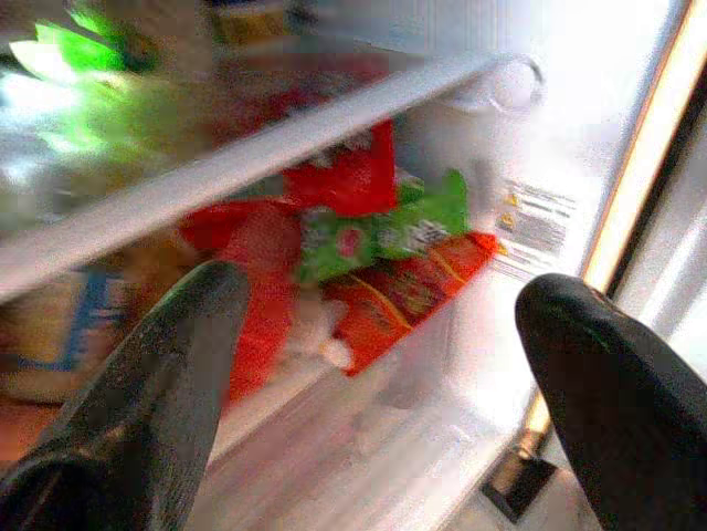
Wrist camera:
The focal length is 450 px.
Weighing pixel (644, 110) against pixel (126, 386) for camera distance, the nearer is pixel (126, 386).
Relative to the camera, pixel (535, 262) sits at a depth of 42cm.
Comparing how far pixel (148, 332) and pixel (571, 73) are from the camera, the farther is pixel (571, 73).
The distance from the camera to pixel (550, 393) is 9cm.
